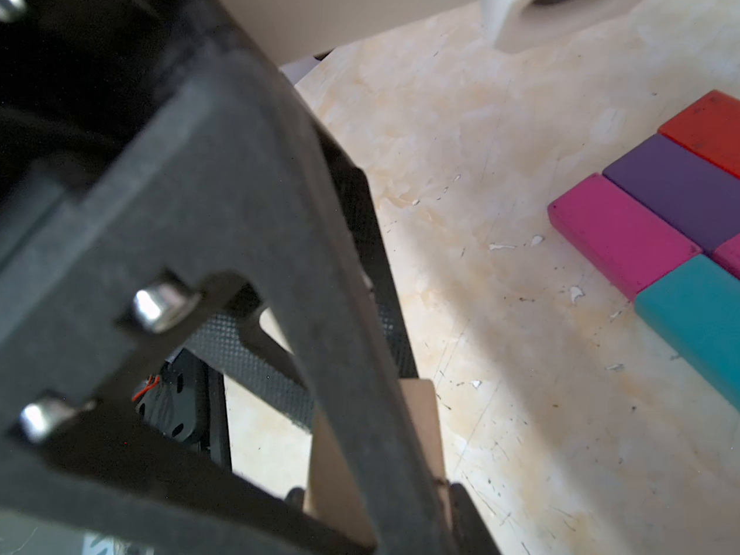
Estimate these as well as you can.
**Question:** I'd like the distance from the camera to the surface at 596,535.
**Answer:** Roughly 0.141m.

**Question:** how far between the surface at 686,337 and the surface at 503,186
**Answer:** Roughly 0.125m.

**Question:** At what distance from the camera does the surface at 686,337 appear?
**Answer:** Maybe 0.144m.

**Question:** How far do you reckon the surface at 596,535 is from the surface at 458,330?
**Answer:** Roughly 0.098m.

